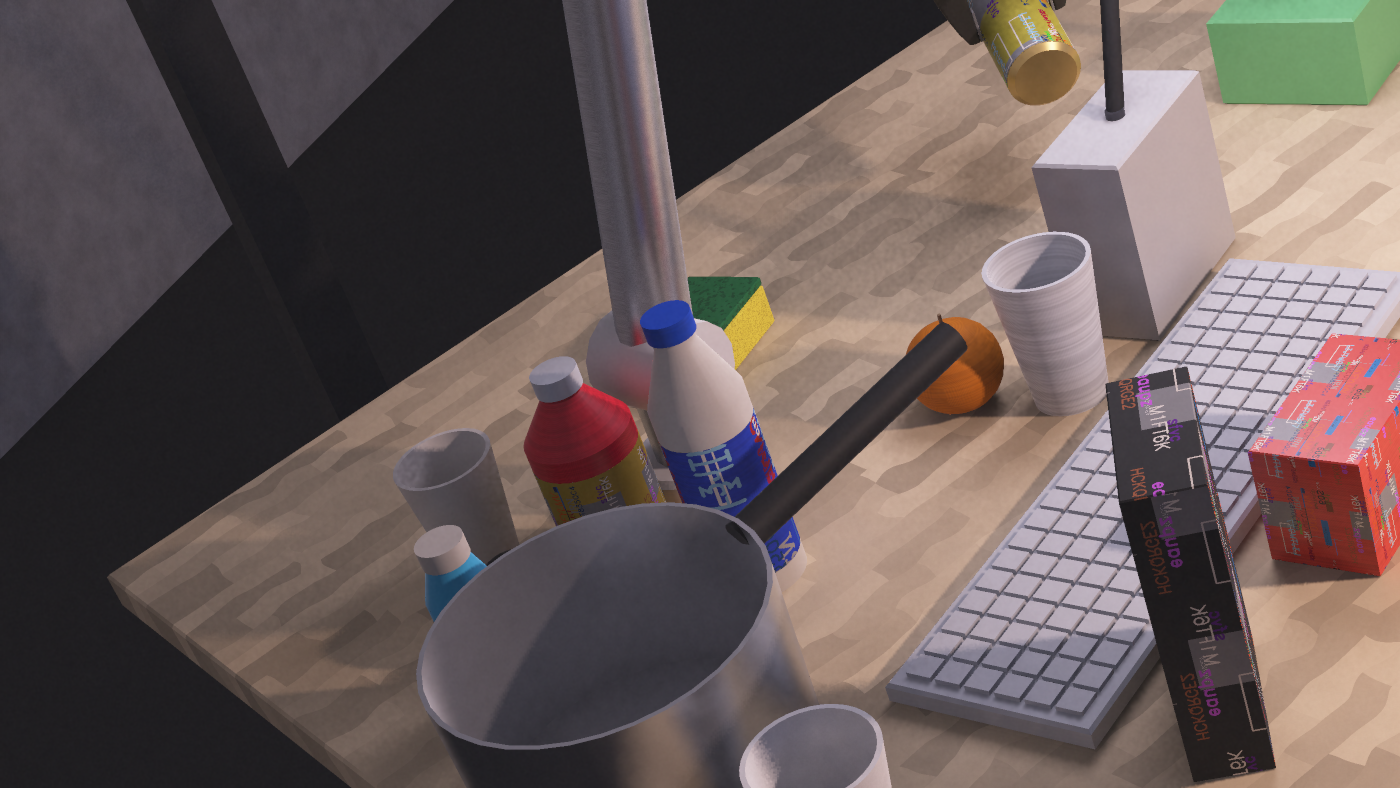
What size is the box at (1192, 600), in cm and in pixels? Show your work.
Real span ≈ 20.3 cm
Opposite edges: (1139, 376), (1234, 774)
Apparent span = √((1234 − 1139)² + (774 − 376)²) = 409 px
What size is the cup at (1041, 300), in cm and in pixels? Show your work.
Real span ≈ 11.4 cm
Opposite edges: (1032, 235), (1058, 415)
Apparent span = √((1058 − 1032)² + (415 − 235)²) = 182 px
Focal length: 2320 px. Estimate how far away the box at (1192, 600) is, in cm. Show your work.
Depth = focal length × real span ÷ apparent span = 2320 × 20.3 ÷ 409 = 115.1 cm
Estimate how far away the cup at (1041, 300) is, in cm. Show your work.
Depth = focal length × real span ÷ apparent span = 2320 × 11.4 ÷ 182 = 145.3 cm
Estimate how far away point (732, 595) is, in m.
1.319
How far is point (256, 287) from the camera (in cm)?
428.3
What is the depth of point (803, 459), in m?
1.284
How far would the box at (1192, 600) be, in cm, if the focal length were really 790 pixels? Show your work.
Depth = focal length × real span ÷ apparent span = 790 × 20.3 ÷ 409 = 39.2 cm
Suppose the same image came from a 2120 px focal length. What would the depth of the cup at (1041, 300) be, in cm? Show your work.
Depth = focal length × real span ÷ apparent span = 2120 × 11.4 ÷ 182 = 132.8 cm
